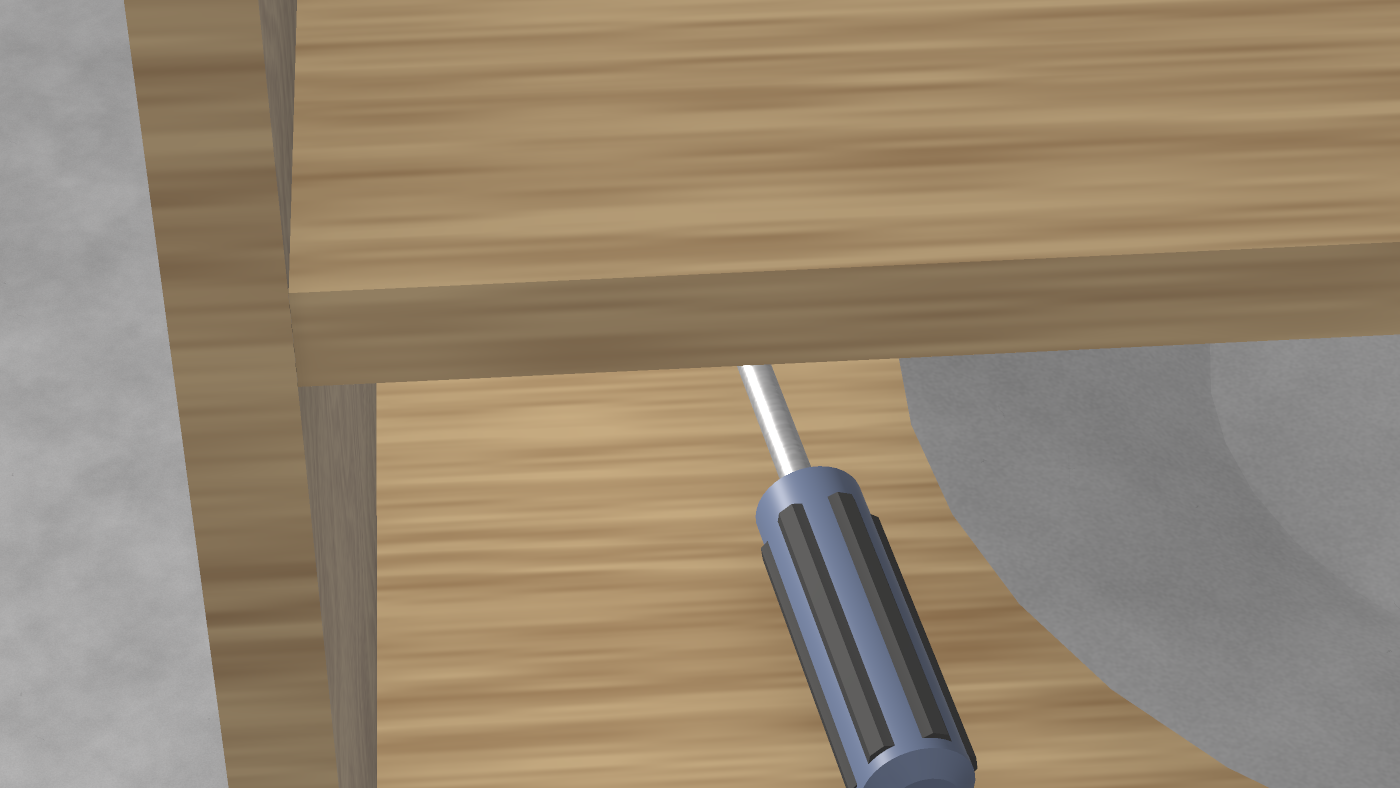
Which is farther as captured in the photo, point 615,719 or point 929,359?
point 929,359

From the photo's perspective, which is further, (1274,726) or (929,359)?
(929,359)

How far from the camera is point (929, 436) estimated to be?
0.53 meters

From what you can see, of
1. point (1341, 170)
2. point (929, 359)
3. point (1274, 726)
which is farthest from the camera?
point (929, 359)

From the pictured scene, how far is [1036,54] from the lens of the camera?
1.257ft

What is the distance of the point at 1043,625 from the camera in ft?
1.64

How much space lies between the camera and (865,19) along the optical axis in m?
0.39

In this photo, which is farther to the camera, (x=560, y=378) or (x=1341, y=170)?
(x=560, y=378)

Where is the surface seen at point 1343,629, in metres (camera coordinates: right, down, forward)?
(0.095, 0.035, 0.510)

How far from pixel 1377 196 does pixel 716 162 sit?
7.0 centimetres

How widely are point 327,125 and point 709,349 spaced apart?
0.163 feet

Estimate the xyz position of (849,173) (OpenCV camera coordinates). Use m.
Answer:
(0.016, -0.023, 0.367)

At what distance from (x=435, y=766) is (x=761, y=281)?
166 mm

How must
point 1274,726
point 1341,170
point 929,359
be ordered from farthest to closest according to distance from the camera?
point 929,359, point 1274,726, point 1341,170

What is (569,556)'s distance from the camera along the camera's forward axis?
1.751ft

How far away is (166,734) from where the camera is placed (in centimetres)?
175.8

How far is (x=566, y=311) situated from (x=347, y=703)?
9.0cm

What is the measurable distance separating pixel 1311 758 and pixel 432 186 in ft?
0.59

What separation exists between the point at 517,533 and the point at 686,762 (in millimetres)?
55

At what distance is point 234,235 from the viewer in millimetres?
346

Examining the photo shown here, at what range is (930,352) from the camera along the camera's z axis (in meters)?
0.36

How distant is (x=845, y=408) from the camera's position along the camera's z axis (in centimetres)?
56.0

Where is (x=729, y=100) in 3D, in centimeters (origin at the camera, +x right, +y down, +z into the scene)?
(0.3, -3.2, 37.7)
